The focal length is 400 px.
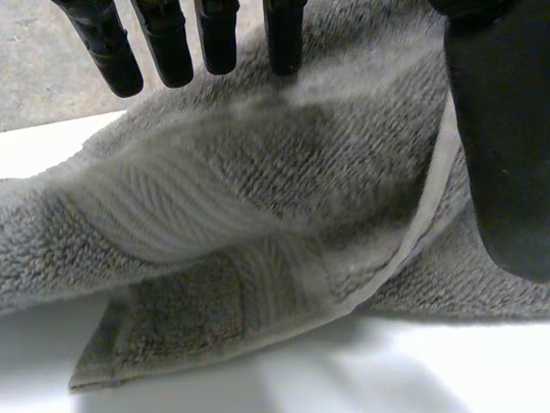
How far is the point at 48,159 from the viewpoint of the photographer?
49.6 centimetres

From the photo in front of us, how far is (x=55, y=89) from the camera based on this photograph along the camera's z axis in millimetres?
610

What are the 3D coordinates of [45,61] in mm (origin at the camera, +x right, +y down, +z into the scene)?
(-334, -211, 592)

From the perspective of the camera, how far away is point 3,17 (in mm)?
555

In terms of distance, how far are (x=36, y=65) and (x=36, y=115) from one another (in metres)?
0.073

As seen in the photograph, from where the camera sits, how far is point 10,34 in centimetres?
56.5

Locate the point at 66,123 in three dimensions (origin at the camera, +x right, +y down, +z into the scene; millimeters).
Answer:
(-313, -125, 612)

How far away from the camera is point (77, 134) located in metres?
0.570

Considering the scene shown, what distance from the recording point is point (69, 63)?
60.5cm

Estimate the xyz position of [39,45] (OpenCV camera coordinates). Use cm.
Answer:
(-33.8, -23.1, 58.2)

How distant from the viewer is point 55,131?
1.928 ft

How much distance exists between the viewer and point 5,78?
581 mm

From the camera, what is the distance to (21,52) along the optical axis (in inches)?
22.72
